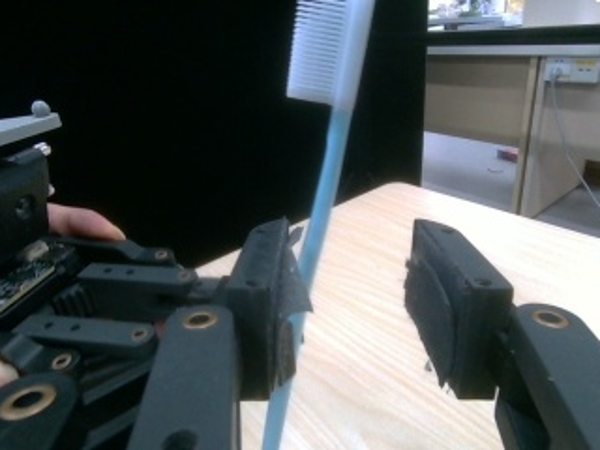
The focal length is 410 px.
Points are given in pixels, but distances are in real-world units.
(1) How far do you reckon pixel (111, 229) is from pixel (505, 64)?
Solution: about 161.6 centimetres
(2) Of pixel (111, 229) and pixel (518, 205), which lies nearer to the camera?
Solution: pixel (111, 229)
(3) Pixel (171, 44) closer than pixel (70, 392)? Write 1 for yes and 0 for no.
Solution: 0
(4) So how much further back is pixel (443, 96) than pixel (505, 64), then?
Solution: about 25.7 centimetres
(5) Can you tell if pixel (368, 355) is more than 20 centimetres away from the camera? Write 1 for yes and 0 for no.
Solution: 1
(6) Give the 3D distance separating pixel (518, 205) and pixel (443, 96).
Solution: about 54.8 centimetres
